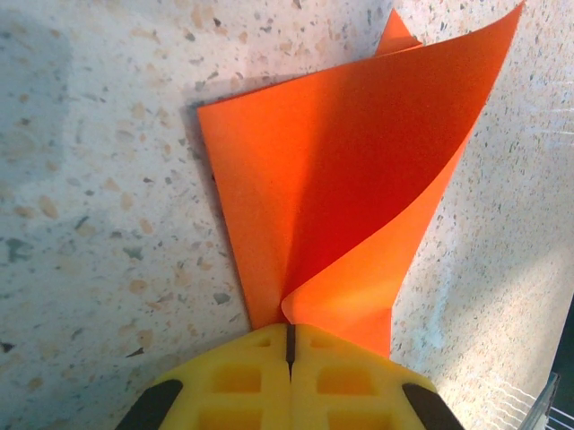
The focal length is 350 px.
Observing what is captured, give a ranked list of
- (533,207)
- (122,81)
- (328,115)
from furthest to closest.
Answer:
(533,207) > (328,115) > (122,81)

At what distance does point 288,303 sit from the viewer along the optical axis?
89 mm

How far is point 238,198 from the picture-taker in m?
0.073

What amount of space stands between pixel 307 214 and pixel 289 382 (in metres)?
0.038

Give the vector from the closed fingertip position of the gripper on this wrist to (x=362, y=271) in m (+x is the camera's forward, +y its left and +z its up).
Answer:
(0.012, -0.022, 0.017)

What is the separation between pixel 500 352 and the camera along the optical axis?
10.62 inches

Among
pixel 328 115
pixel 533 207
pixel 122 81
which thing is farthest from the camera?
pixel 533 207

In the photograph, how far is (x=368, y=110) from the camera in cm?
8.6

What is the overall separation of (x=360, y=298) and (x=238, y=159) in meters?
0.062

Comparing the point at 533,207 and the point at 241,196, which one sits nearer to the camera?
the point at 241,196

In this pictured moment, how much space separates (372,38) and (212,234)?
6.6cm

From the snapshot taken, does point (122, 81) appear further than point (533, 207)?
No

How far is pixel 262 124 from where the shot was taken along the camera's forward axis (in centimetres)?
7.1

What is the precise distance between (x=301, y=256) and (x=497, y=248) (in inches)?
6.59

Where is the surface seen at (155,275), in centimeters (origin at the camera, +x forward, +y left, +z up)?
(6.7, 2.5, -1.2)

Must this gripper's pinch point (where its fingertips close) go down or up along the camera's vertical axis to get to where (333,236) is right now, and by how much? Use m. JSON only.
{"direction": "up", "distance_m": 0.029}

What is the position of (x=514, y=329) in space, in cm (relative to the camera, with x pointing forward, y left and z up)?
(28.5, -18.8, -9.5)

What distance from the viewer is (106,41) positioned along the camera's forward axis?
0.173 feet

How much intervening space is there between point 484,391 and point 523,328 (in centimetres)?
7.8

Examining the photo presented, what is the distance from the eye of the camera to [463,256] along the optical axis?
171 mm

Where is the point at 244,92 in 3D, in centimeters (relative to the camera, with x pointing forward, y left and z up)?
(7.0, 0.9, 2.5)

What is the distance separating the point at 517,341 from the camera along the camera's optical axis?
302 millimetres

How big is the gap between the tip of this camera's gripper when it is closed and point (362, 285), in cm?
2.9

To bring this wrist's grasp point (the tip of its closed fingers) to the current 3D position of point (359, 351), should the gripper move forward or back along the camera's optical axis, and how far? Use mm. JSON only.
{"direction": "back", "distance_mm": 19}

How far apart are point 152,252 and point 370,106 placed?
6.1cm

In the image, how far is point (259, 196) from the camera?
7.5 centimetres
